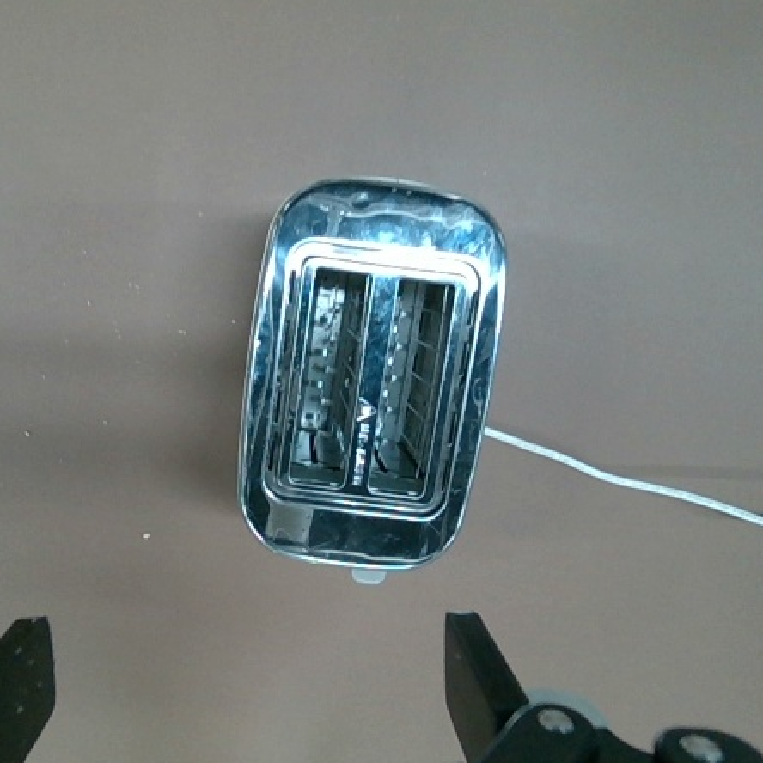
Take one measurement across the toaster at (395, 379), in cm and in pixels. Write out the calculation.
Real size ≈ 15.4 cm
Endpoints: (247, 368), (490, 387)
Apparent size = √((490 - 247)² + (387 - 368)²) = 244 px
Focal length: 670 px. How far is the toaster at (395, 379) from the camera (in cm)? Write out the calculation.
Distance from the camera = focal length · real size / apparent size = 670 · 15.4 / 244 = 42.3 cm
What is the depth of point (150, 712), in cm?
64.7
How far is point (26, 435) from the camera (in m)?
0.606
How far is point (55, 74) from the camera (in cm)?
56.2
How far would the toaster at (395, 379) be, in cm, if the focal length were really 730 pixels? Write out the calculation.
Distance from the camera = focal length · real size / apparent size = 730 · 15.4 / 244 = 46.1 cm
